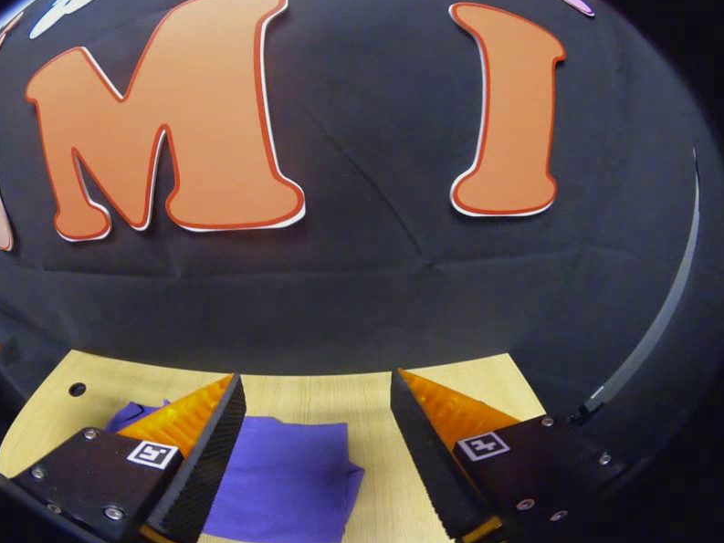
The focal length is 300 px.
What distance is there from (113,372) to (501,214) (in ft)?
2.671

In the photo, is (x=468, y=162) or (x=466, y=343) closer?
(x=468, y=162)

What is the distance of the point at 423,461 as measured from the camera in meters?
0.089

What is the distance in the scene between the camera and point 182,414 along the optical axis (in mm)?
88

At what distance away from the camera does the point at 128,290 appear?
32.8 cm

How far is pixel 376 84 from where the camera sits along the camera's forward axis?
0.212 metres

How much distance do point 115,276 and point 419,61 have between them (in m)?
0.482

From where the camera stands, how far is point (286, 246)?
31.1cm

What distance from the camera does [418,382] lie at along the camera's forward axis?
5.13 inches

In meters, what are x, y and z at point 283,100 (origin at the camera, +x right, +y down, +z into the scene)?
(-0.061, -0.169, 0.209)

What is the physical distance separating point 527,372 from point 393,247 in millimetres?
581

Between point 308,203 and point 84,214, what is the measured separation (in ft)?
0.942

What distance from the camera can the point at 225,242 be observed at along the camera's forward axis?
0.966 ft

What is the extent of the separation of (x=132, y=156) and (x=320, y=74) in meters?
0.207

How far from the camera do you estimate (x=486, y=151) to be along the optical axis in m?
0.265

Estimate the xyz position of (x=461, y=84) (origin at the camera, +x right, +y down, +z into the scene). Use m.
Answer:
(0.108, -0.199, 0.217)

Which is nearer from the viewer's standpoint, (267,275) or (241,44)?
(241,44)

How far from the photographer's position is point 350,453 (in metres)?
0.385

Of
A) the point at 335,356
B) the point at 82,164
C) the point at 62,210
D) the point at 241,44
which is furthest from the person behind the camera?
the point at 335,356

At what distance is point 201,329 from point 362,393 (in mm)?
317

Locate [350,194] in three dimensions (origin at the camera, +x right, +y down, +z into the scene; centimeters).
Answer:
(-1.0, -8.6, 28.1)

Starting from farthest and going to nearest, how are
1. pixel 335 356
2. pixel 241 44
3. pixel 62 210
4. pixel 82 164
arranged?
1. pixel 335 356
2. pixel 62 210
3. pixel 82 164
4. pixel 241 44
